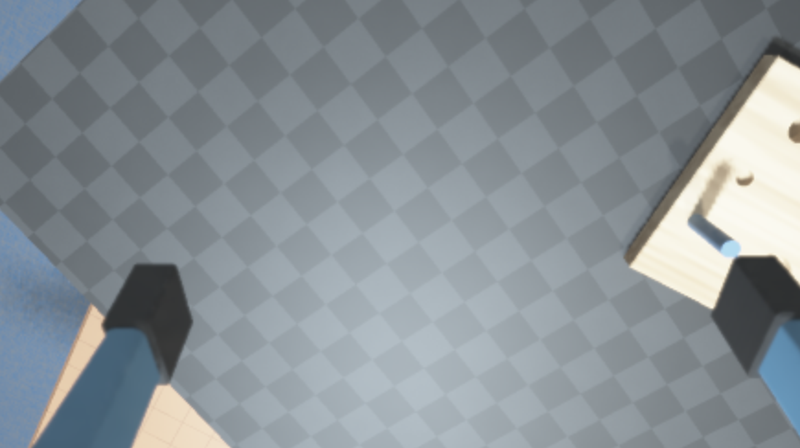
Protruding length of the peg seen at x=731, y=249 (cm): 3
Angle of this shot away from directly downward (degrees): 18
